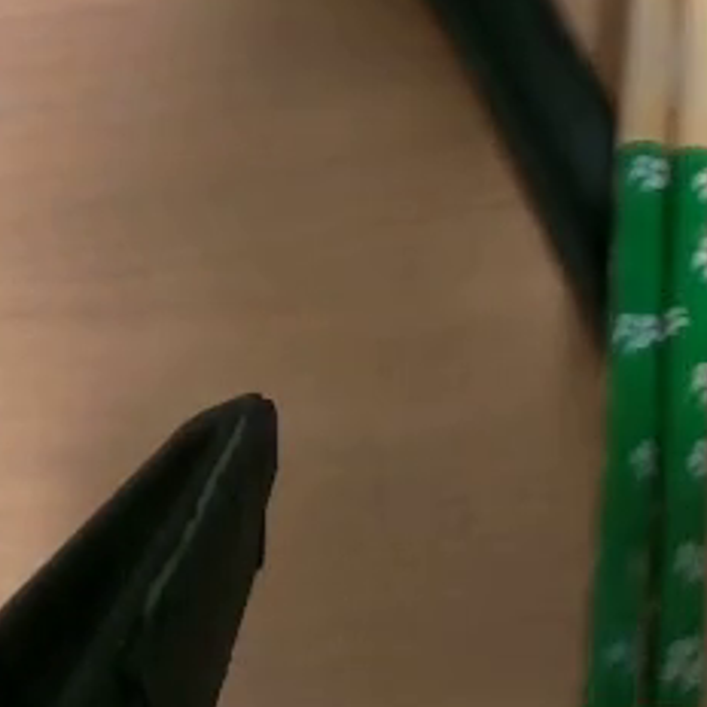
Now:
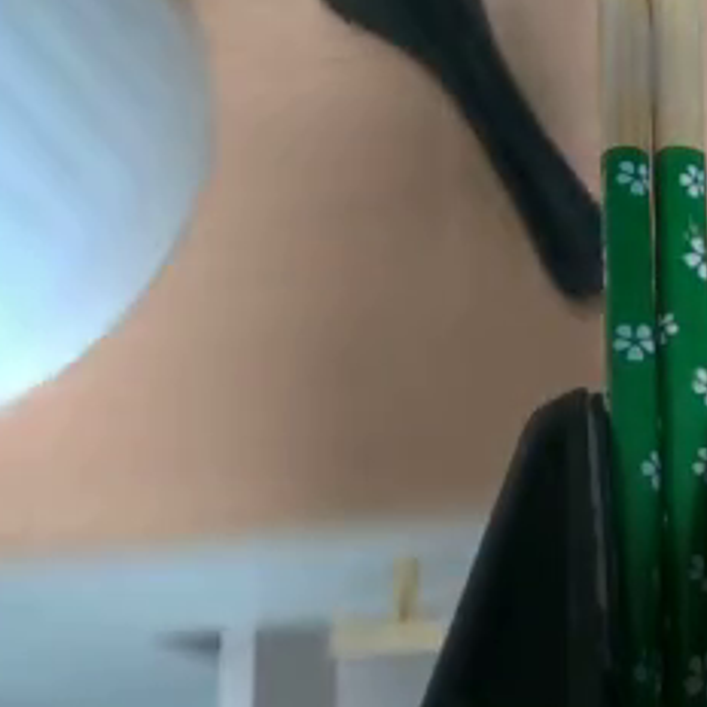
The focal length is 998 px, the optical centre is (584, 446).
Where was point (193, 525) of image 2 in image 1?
out of view
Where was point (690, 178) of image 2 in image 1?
moved
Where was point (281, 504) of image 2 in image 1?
out of view
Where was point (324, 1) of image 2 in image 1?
out of view
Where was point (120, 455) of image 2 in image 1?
out of view
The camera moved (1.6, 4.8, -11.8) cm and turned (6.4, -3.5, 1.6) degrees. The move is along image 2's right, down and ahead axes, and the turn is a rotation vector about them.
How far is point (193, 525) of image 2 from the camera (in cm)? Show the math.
Same point in image 1: out of view, so can't triangulate
Estimated depth ~ 25.0 cm
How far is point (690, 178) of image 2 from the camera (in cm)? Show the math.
Same point in image 1: it moved, so can't triangulate
Estimated depth ~ 13.9 cm
